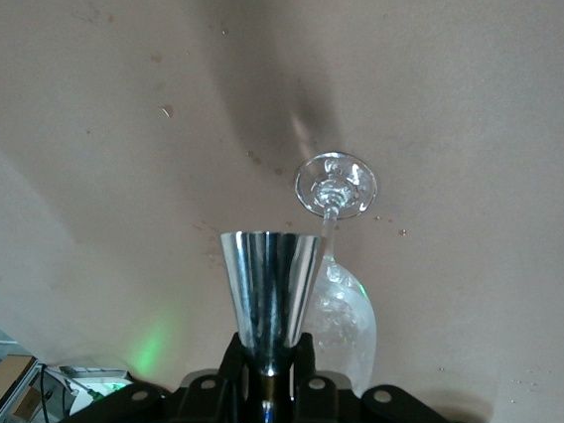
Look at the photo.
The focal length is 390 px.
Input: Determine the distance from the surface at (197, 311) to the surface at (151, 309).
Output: About 6.9 centimeters.
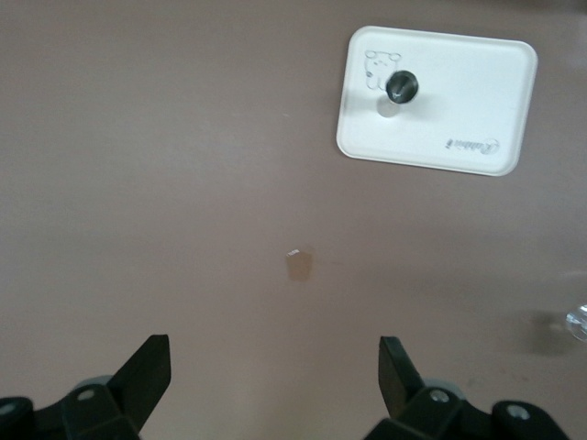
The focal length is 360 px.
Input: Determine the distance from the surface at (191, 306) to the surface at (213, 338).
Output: About 7.6 centimeters.
